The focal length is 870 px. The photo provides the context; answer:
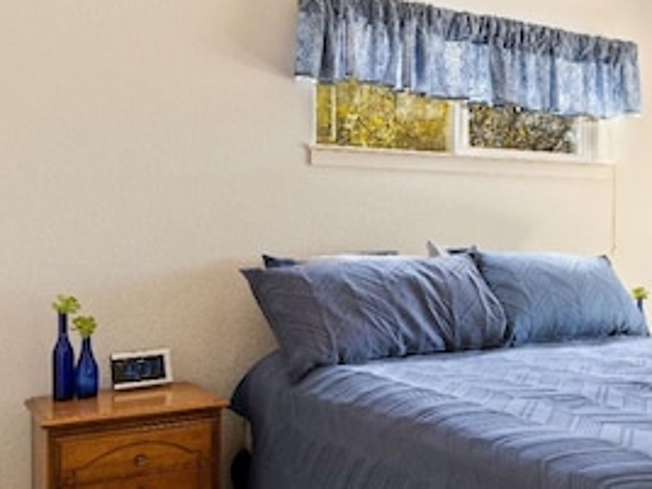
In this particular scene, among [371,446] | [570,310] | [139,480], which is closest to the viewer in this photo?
[371,446]

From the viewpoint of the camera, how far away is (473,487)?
5.45 feet

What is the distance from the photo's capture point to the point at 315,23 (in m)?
2.95

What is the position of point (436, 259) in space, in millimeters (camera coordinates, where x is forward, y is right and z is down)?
(2880, 373, 48)

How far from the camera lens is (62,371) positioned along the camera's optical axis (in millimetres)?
2574

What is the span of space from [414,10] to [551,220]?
103 cm

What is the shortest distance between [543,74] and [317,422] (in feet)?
5.91

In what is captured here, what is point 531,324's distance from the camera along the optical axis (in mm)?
2821

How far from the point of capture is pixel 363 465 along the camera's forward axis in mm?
2036

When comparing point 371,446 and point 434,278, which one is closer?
point 371,446

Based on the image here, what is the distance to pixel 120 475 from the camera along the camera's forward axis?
241 cm

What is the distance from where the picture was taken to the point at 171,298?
9.32 ft

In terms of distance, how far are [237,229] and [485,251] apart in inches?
35.5

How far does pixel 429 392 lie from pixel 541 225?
1.59 metres

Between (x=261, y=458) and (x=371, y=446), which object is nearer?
(x=371, y=446)

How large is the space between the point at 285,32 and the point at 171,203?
2.27ft

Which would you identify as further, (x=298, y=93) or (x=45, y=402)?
(x=298, y=93)

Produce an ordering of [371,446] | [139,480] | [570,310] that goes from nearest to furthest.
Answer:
[371,446] → [139,480] → [570,310]

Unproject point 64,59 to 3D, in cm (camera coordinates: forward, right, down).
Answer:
(272, -74, -54)

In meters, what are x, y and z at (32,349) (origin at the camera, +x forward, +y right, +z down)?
(2.68, -0.80, 0.29)

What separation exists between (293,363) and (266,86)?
0.99 metres

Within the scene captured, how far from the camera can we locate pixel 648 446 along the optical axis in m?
1.52

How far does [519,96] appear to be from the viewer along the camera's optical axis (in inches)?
130
